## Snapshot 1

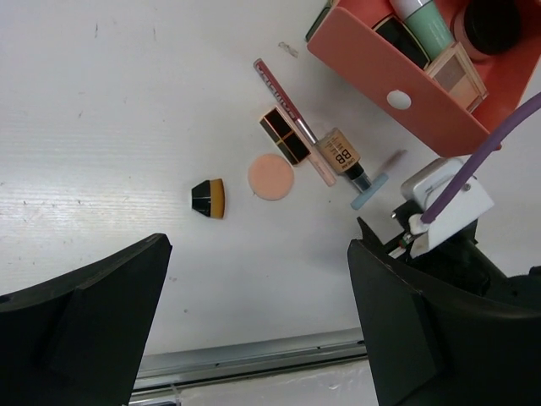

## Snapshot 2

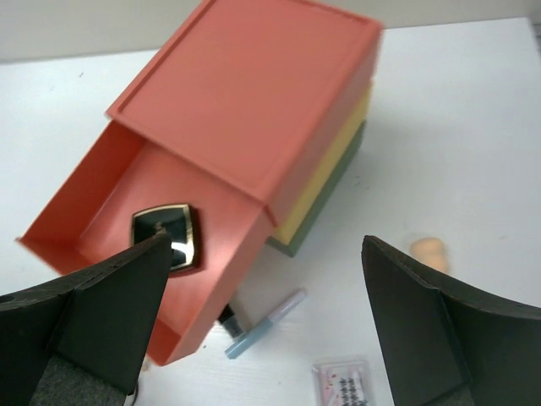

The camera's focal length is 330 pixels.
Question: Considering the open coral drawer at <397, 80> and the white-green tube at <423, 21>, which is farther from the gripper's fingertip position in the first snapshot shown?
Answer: white-green tube

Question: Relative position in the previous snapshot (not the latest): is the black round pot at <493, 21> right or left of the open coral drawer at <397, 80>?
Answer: right

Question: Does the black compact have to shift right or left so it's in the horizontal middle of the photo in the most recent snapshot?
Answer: right

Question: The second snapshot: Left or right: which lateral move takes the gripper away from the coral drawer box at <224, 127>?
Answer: right

